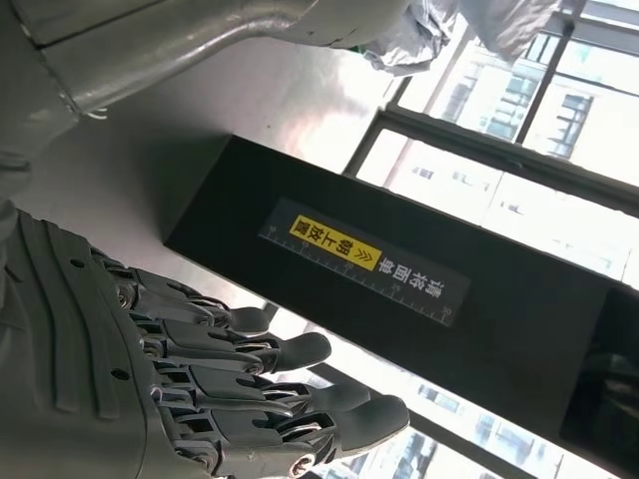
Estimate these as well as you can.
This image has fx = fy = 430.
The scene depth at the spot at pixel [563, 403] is 341 millimetres.
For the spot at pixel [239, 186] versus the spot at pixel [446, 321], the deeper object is the spot at pixel [239, 186].
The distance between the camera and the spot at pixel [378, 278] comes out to 397 millimetres.
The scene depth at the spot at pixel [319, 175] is 442 millimetres.
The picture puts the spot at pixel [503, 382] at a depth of 353 millimetres.
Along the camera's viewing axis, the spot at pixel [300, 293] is 404 millimetres out.
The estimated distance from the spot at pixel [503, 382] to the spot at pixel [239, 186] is 309 millimetres.
